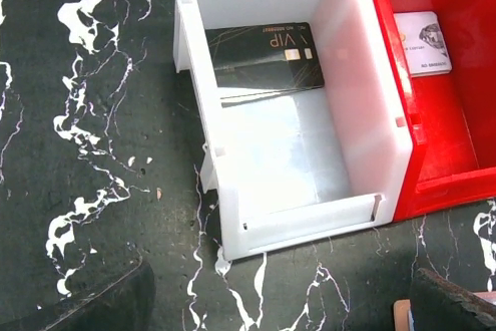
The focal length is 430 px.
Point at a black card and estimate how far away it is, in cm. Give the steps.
Location: (266, 62)
Opposite edges: (258, 26), (272, 96)
Span in pixels = sqrt((272 - 258)^2 + (96 - 26)^2) = 71 px
True span: about 5.5 cm
Depth = focal length * true span / span in pixels = 430 * 5.5 / 71 = 33.3 cm
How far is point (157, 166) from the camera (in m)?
0.299
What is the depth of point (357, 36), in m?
0.278
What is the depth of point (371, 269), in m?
0.328
